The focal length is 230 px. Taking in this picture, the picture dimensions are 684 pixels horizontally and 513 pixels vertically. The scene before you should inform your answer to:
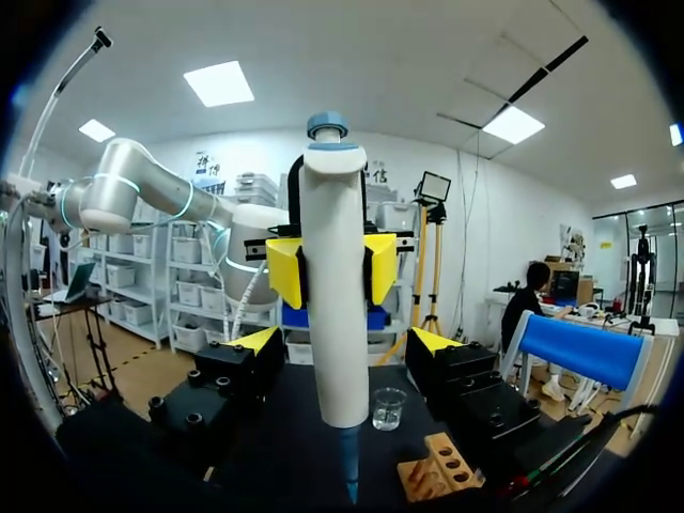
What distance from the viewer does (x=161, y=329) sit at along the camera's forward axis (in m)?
1.772

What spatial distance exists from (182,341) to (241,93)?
2484mm

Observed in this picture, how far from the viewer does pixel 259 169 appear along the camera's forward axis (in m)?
2.338

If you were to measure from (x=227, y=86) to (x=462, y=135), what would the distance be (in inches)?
102.16

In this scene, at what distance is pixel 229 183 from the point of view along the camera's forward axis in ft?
7.554

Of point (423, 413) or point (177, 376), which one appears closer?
point (423, 413)

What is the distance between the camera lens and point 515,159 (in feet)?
7.756

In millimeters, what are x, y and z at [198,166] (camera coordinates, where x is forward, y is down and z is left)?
(2276, -1065, 1886)

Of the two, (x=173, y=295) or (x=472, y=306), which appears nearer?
(x=173, y=295)

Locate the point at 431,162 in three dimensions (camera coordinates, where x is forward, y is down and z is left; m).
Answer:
(2.496, -1.070, -1.042)

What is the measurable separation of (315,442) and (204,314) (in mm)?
1853

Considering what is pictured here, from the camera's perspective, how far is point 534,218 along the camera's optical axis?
8.563 ft

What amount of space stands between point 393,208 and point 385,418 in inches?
66.76

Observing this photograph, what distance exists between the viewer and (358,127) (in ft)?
7.763

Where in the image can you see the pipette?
(333,214)

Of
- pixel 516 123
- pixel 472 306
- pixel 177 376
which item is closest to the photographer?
pixel 177 376

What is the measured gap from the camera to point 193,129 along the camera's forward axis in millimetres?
2145

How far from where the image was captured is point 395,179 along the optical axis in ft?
8.029
